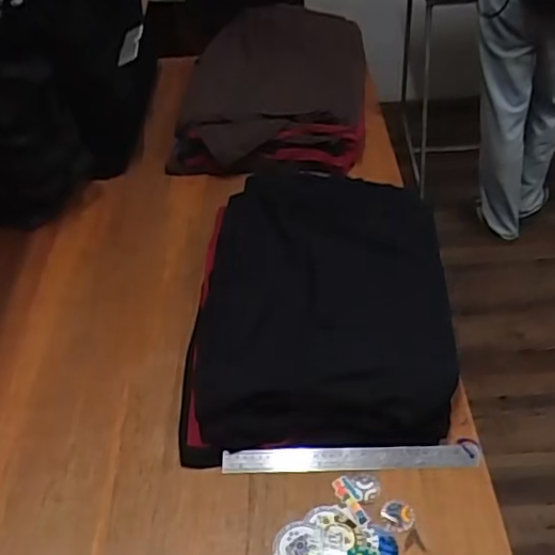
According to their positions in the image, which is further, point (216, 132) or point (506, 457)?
point (506, 457)

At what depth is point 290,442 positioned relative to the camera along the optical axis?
80.5 centimetres

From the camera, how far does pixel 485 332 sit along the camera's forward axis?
192.7 cm

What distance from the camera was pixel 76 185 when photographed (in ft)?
4.01

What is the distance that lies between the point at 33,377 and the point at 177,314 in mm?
231

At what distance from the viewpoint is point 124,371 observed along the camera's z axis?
3.092ft

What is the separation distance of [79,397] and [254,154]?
576 mm

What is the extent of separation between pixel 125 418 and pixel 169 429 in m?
0.07

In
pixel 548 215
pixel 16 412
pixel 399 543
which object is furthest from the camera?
pixel 548 215

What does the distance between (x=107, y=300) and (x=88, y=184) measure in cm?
27.7

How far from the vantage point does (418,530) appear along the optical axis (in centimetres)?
72.8

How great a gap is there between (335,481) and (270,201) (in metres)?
0.49

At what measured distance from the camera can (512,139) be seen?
2.10 metres

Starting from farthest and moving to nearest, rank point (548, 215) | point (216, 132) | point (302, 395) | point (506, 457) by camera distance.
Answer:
point (548, 215), point (506, 457), point (216, 132), point (302, 395)

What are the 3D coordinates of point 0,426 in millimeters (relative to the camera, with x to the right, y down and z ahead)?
(-388, 210, 907)

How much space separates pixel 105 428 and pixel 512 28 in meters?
1.63

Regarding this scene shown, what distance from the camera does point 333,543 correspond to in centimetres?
71.9

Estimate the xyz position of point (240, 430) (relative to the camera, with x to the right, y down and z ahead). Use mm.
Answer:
(-47, 197, 811)

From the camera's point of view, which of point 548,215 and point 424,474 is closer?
point 424,474

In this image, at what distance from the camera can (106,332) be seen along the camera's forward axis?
3.288 feet

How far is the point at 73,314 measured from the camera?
1.04 m

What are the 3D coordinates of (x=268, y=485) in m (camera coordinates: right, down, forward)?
(-0.011, 0.260, 0.783)

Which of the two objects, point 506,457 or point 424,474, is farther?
point 506,457
